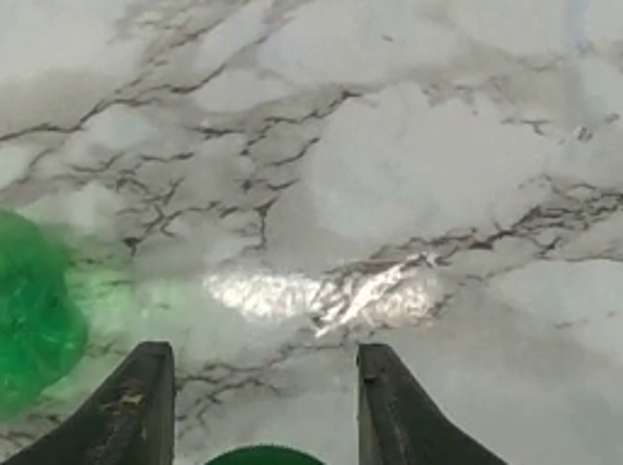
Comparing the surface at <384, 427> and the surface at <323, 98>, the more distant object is the surface at <323, 98>.
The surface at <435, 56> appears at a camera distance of 259 millimetres.
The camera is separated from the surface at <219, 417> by 264 millimetres.
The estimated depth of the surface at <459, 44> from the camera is 258 millimetres.
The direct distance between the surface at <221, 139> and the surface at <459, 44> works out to 72 millimetres.
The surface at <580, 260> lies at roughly 241 millimetres from the camera.
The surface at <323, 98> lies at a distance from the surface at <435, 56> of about 33 millimetres.
